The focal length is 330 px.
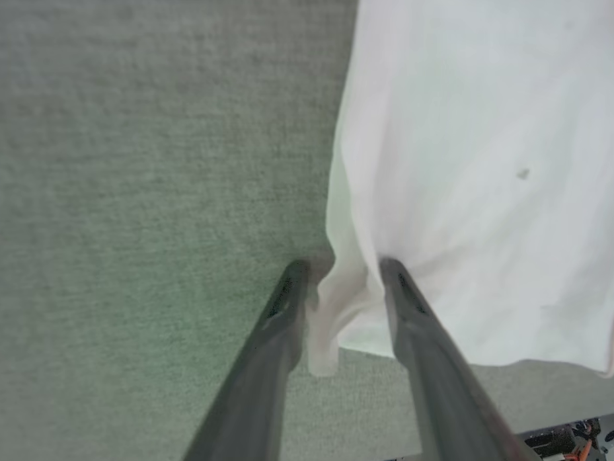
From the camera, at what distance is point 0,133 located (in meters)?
0.075

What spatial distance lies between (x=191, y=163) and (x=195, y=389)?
0.249 ft

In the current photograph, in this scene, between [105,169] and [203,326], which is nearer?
[105,169]

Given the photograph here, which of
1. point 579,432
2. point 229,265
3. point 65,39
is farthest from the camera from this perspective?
point 579,432

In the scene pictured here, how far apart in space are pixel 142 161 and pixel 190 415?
8.9cm

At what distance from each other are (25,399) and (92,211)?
7.8cm

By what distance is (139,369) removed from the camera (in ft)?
0.350

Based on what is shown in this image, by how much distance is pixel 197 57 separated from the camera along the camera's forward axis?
0.069 meters

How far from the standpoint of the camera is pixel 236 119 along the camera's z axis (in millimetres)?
74

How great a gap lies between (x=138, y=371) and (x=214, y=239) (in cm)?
5.4

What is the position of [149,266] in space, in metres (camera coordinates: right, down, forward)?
(-0.040, 0.009, 0.090)

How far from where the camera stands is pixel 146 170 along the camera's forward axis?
0.079 meters

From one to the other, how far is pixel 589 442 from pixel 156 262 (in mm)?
665

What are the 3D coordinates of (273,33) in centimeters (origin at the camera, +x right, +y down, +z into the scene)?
(-0.7, -4.0, 6.6)

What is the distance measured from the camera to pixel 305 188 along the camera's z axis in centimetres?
8.1

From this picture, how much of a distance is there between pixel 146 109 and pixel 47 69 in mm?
20

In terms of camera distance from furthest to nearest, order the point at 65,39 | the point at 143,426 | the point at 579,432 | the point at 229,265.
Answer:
1. the point at 579,432
2. the point at 143,426
3. the point at 229,265
4. the point at 65,39

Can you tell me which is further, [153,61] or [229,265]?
[229,265]

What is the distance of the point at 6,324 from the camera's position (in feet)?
0.322

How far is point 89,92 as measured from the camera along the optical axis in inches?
2.82

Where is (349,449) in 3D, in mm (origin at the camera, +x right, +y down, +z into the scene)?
(18, 94, 140)

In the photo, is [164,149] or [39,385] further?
[39,385]

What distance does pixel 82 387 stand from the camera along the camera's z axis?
0.361 feet
